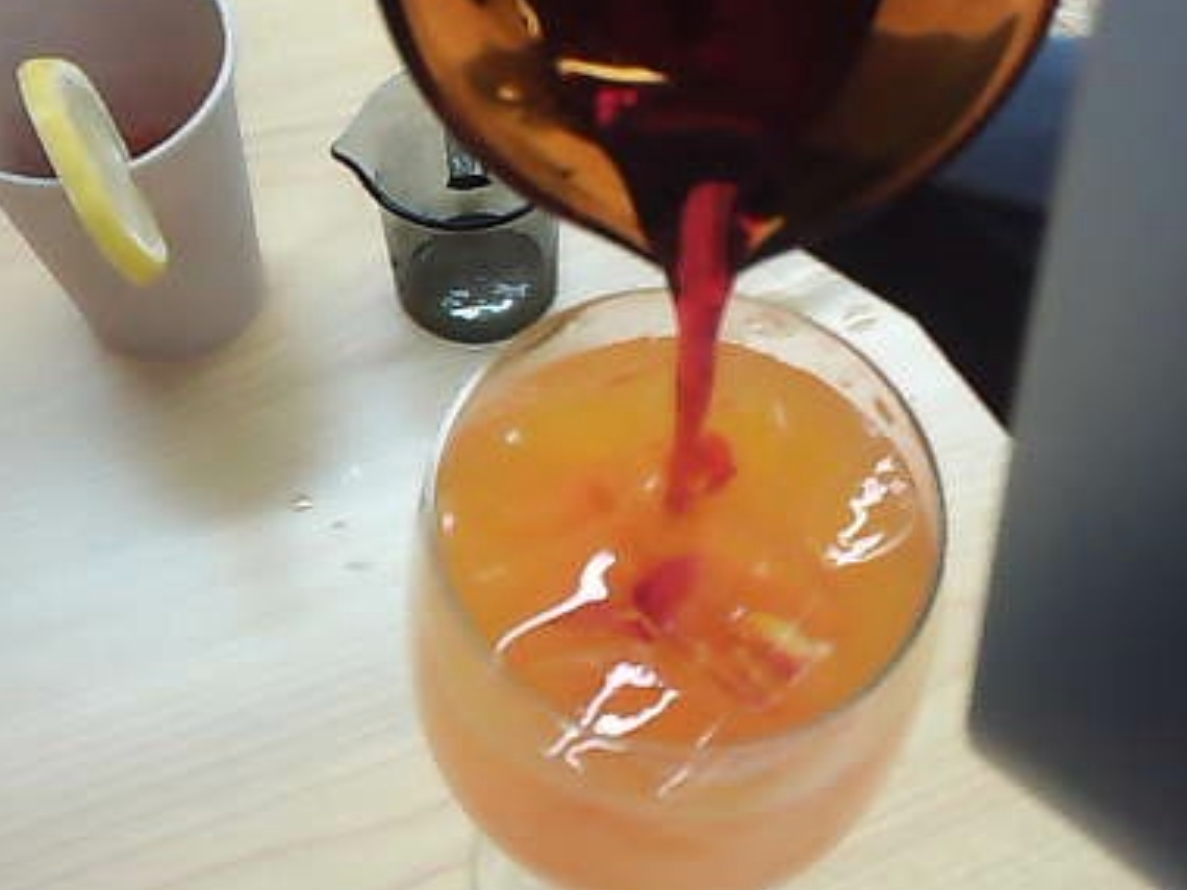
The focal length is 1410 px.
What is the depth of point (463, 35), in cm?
13.2
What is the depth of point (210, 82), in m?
0.374
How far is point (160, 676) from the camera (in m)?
0.369
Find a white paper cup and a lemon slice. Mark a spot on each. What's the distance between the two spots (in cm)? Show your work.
White paper cup: at (145, 26), depth ≈ 37.2 cm
Lemon slice: at (76, 132), depth ≈ 30.1 cm
Difference across the image ≈ 4.5 cm
Depth difference = 37.2 - 30.1 = 7.1 cm
Straight-line distance = √(difference across the image² + depth difference²) = √(4.5² + 7.1²) = 8.4 cm
